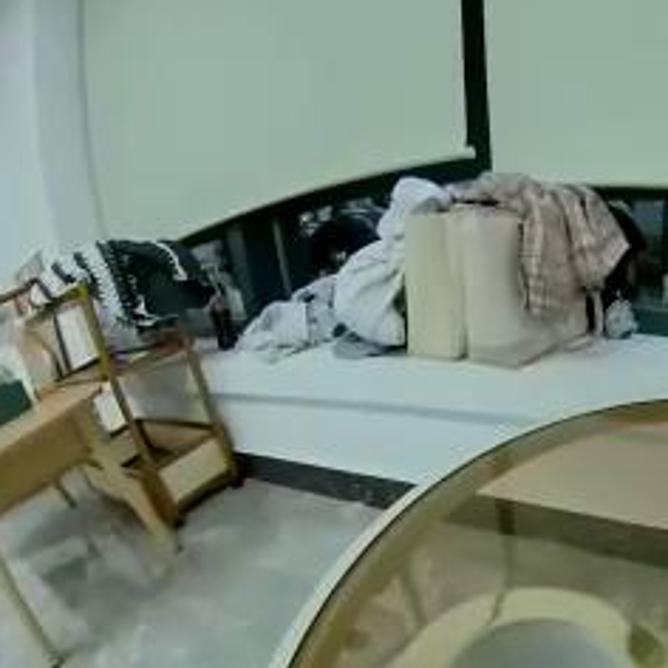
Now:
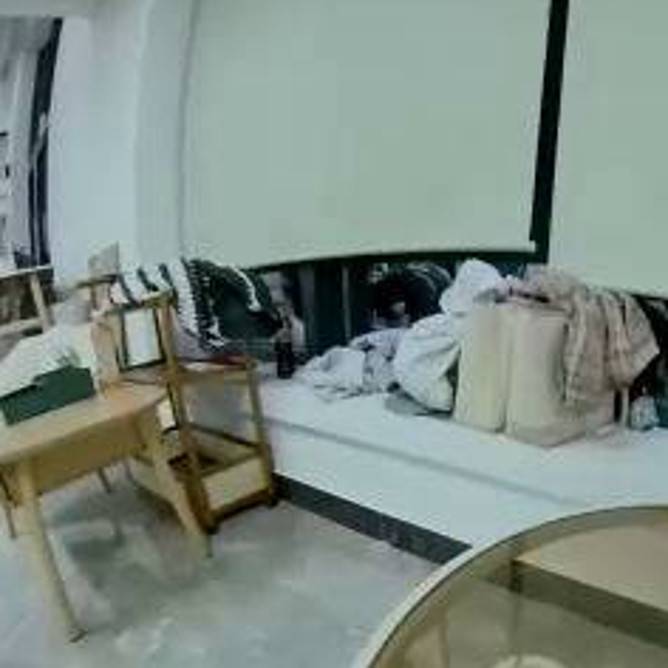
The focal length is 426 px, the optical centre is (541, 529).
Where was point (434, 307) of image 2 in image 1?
[372, 237]
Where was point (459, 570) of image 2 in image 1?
[420, 502]
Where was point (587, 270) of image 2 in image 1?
[537, 169]
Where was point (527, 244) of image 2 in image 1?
[466, 151]
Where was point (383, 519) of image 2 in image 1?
[354, 479]
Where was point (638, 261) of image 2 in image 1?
[593, 156]
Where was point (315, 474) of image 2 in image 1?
[275, 444]
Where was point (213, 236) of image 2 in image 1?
[132, 220]
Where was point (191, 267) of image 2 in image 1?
[106, 249]
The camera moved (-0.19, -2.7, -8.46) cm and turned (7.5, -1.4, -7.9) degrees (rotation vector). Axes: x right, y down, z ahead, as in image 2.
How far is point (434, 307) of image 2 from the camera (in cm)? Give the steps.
Same point in image 1: (372, 237)
Lens distortion: too large to triangulate
Depth ≈ 161.9 cm
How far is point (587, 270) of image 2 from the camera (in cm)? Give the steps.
Same point in image 1: (537, 169)
Lens distortion: too large to triangulate
Depth ≈ 84.1 cm
